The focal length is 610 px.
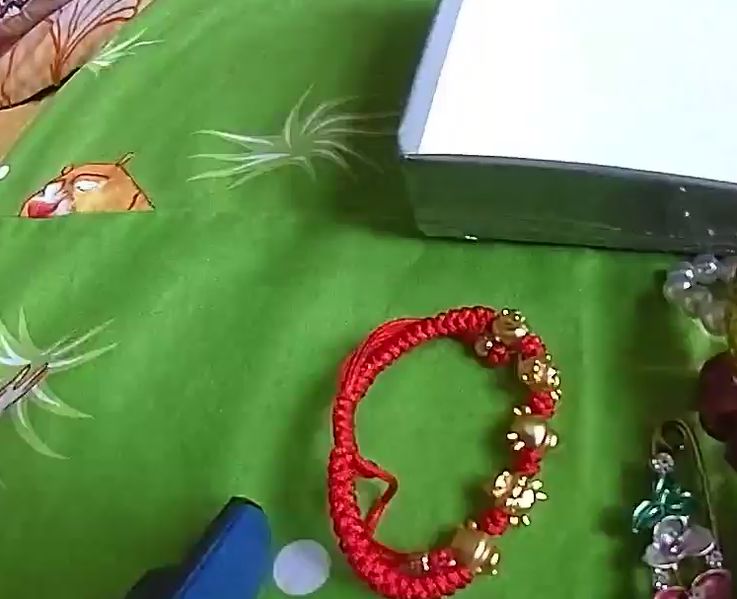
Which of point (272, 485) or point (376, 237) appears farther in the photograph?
point (376, 237)

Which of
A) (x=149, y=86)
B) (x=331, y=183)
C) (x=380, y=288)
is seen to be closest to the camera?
(x=380, y=288)

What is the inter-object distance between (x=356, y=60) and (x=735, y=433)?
204mm

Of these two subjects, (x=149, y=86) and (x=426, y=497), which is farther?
(x=149, y=86)

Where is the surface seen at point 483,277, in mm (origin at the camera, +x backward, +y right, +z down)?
(-153, 29, -6)

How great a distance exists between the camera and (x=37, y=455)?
14.7cm

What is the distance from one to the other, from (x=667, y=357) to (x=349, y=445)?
0.244ft

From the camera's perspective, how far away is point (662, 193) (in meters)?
0.13

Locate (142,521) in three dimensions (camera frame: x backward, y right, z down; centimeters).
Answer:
(-12.9, -5.5, 4.9)

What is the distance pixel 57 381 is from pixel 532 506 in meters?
0.14

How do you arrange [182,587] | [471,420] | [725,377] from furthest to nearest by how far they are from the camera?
[471,420], [725,377], [182,587]

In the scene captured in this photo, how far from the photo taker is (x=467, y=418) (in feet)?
0.42

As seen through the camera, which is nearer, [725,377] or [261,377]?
[725,377]

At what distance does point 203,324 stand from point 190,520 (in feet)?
0.18

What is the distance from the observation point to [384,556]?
10.8 cm

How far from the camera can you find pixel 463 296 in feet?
0.49

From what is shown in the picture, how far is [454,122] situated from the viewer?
0.16 meters

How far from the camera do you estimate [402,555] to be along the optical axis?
0.11m

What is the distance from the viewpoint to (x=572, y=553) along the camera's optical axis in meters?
0.10

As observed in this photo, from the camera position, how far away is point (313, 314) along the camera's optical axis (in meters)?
0.16

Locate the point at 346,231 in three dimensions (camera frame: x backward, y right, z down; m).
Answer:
(-0.173, -0.006, -0.019)

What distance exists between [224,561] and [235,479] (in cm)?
3.6

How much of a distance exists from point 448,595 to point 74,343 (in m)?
0.13
